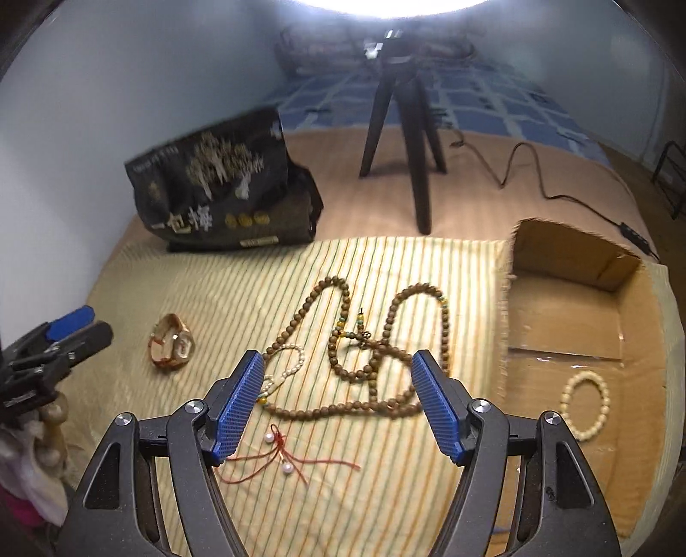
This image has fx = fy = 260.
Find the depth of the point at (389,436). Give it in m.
about 0.163 m
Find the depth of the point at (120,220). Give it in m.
about 0.395 m
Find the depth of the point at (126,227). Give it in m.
about 0.410 m
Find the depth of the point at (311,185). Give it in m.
about 0.262 m
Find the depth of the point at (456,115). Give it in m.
about 0.415 m
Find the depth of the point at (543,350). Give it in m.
about 0.158 m
